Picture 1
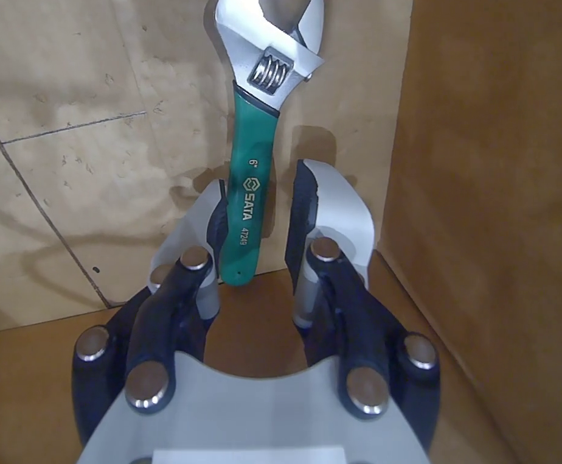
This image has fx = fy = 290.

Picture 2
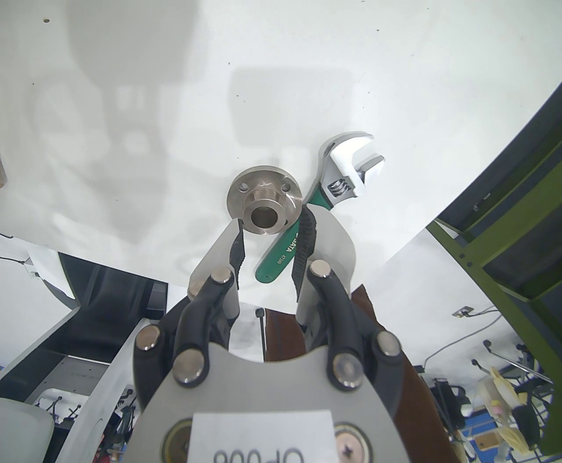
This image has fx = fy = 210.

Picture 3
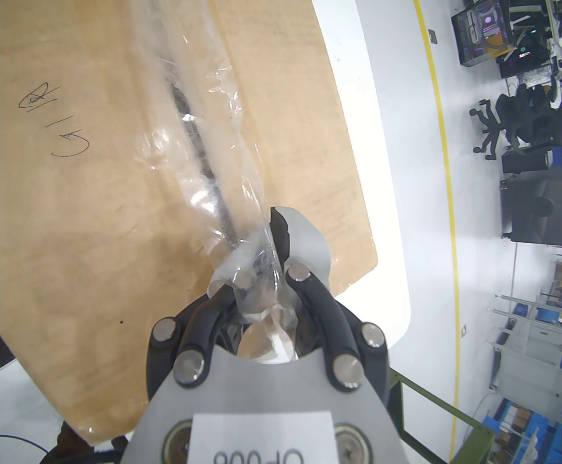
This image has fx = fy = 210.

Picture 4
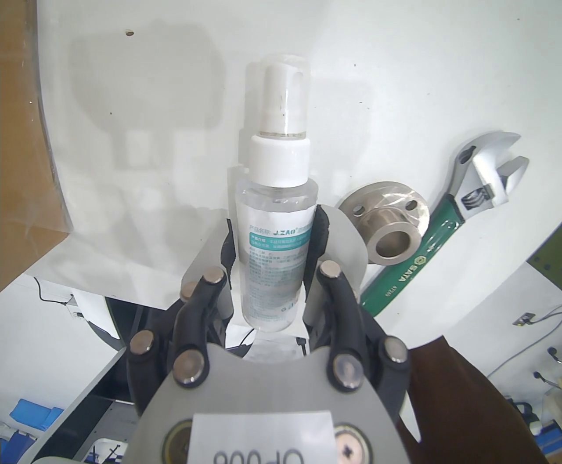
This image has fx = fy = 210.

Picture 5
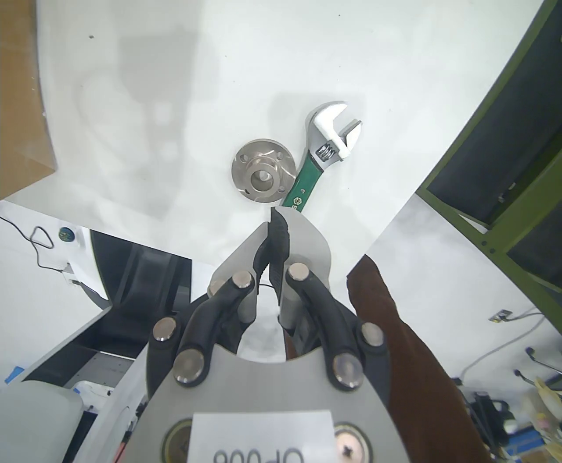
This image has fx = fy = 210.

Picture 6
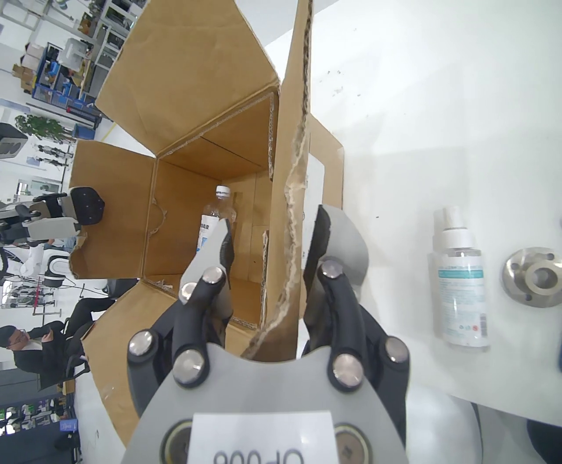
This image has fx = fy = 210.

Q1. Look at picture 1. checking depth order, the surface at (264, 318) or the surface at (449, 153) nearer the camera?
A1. the surface at (449, 153)

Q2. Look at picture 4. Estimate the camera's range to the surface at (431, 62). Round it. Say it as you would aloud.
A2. three inches

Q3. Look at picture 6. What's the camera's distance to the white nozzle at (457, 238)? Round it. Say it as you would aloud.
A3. eight inches

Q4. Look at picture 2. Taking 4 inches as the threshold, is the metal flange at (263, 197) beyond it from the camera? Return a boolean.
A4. true

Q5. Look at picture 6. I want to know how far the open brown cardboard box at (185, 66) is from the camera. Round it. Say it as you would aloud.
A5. eight inches

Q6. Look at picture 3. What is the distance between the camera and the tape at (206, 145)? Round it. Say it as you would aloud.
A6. five inches

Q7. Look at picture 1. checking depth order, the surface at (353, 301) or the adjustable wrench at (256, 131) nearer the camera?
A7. the surface at (353, 301)

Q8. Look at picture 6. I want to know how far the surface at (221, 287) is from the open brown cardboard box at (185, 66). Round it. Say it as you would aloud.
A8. ten inches

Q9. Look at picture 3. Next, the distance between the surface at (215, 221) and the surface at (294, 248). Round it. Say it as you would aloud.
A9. two inches

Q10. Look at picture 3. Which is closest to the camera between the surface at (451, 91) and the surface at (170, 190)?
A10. the surface at (170, 190)

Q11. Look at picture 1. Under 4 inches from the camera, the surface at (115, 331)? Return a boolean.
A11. true

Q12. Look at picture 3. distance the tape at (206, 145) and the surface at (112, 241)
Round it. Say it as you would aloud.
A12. three inches

